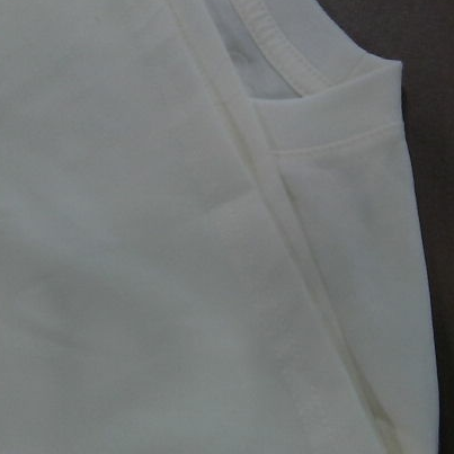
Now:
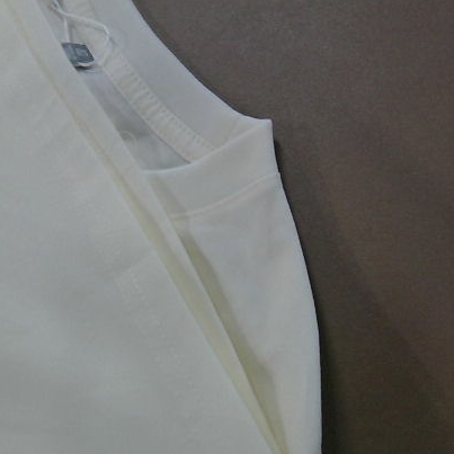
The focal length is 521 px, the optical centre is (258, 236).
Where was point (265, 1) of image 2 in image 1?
out of view
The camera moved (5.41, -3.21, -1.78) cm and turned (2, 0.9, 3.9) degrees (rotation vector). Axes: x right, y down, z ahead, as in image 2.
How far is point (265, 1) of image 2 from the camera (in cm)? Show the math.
Same point in image 1: out of view, so can't triangulate
Depth by eye ~ 22.6 cm
